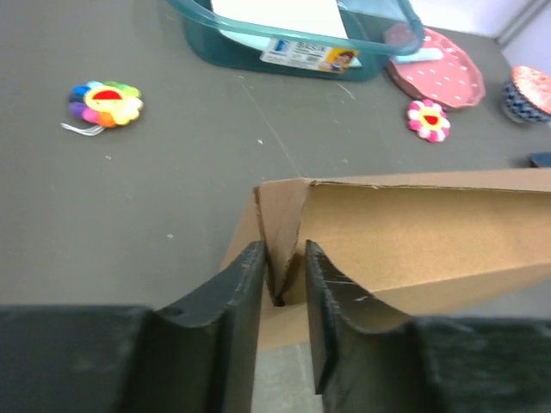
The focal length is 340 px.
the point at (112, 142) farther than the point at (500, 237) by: 16.1 centimetres.
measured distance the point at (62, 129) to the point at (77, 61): 9.9 centimetres.
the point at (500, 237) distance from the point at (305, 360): 20.1 centimetres.
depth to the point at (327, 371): 7.4 centimetres.
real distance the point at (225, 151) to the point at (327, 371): 33.9 centimetres.
